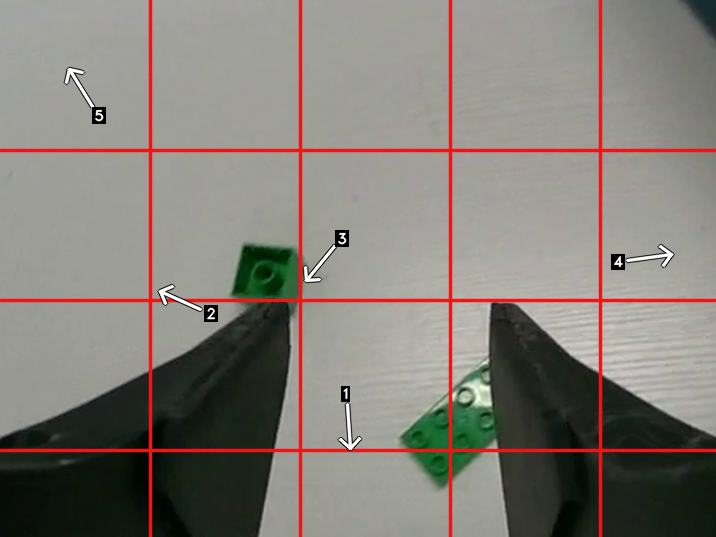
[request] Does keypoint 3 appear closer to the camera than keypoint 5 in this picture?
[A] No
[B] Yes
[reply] B
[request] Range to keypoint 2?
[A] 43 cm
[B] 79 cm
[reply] A
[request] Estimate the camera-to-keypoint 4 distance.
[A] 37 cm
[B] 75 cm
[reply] A
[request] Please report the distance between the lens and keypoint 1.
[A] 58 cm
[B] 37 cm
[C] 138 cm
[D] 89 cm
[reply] B
